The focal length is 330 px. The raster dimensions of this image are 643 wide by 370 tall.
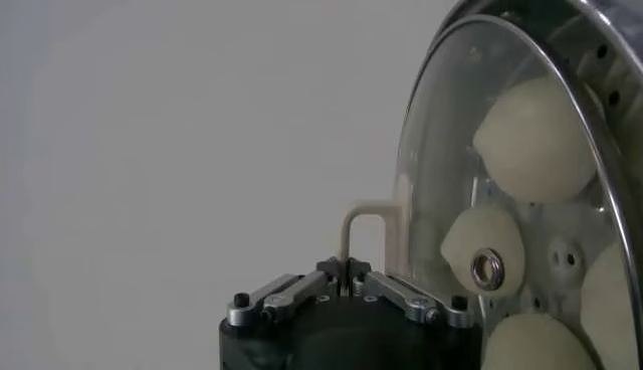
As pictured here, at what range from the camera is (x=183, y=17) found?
1.774 ft

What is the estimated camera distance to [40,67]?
541 mm

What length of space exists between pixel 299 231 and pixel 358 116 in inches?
8.29

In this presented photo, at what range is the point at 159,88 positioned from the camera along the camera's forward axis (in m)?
0.540

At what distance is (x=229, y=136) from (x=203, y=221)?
0.477 feet

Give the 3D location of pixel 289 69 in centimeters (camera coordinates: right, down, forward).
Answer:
(-5.5, -19.1, 54.1)

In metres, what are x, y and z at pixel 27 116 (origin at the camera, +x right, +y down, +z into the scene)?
(-0.492, -0.117, 0.545)

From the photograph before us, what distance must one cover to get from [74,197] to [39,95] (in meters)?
0.179

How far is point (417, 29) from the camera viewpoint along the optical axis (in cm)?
54.9

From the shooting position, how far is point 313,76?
0.542 metres

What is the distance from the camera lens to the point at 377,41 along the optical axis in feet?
1.793

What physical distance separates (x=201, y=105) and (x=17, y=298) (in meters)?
0.451

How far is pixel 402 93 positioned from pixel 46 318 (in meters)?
0.705

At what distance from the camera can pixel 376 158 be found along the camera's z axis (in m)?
0.541

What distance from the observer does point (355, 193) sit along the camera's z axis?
21.21 inches

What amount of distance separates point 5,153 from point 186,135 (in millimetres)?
312

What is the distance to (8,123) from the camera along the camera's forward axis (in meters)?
0.547

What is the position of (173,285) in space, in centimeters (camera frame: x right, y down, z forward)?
(-24.7, 16.2, 54.2)
